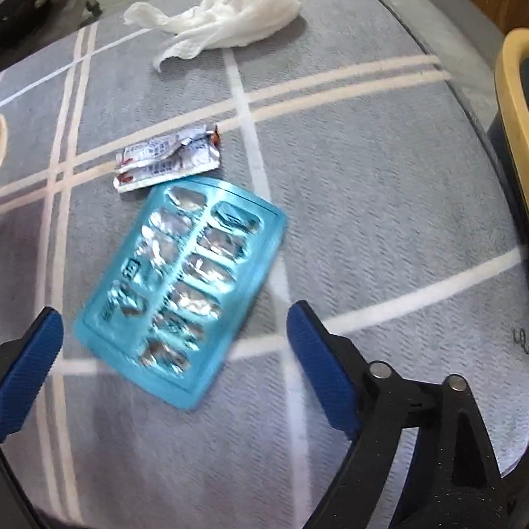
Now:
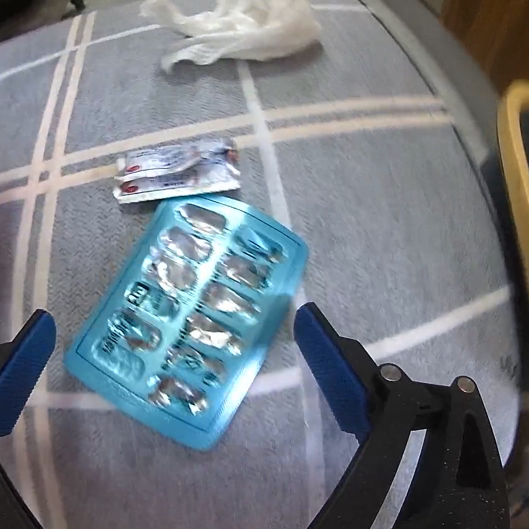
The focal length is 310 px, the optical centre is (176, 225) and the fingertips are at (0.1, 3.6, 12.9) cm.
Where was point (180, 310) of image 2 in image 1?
[164, 280]
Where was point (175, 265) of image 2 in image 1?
[164, 242]
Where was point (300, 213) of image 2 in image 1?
[281, 185]
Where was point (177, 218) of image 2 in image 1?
[165, 200]
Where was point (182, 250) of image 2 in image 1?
[169, 228]
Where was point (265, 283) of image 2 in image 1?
[242, 252]
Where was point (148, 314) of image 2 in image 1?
[139, 285]
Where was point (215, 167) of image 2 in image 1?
[197, 151]
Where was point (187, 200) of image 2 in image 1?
[174, 183]
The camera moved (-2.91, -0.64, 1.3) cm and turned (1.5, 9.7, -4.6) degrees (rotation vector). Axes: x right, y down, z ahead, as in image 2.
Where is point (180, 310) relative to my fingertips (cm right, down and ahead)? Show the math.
In image 1: (164, 280)
Lens distortion: small
Corrected for the turn = (164, 280) rotated by (-1.5, -9.7, 4.6) degrees = (106, 286)
Disparity in x = 106 - 180 = -74 px
Pixels from centre = 106 - 176 = -70 px
Depth = (focal length * move right - pixels from centre * move ahead) / disparity = (310 * (-2.91) - (-70) * 1.3) / (-74) = (-902.1 - (-91)) / (-74) = -811.1 / (-74) = 11.0 cm
Right of the camera = (x - centre x) * depth / focal length = (180 - 176) * 11.0 / 310 = 0.1 cm
Down from the camera = (y - centre y) * depth / focal length = (310 - 225) * 11.0 / 310 = 3.0 cm
Offset = (right, down, depth) - fingertips = (0.1, 3.0, 11.0) - (0.1, 3.6, 12.9) = (0.0, -0.6, -1.9) cm
Would the fingertips close on that exact spot? maybe
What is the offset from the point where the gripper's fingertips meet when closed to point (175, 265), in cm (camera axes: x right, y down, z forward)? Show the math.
In image 1: (164, 242)
Lens distortion: small
Corrected for the turn = (164, 242) rotated by (-1.5, -9.7, 4.6) degrees = (109, 247)
Disparity in x = 109 - 175 = -66 px
Pixels from centre = 109 - 176 = -67 px
Depth = (focal length * move right - pixels from centre * move ahead) / disparity = (310 * (-2.91) - (-67) * 1.3) / (-66) = (-902.1 - (-87.1)) / (-66) = -815 / (-66) = 12.3 cm
Right of the camera = (x - centre x) * depth / focal length = (175 - 176) * 12.3 / 310 = 0.0 cm
Down from the camera = (y - centre y) * depth / focal length = (265 - 225) * 12.3 / 310 = 1.6 cm
Offset = (right, down, depth) - fingertips = (0.0, 1.6, 12.3) - (0.1, 3.6, 12.9) = (-0.1, -2.0, -0.6) cm
Would the fingertips close on that exact spot? no
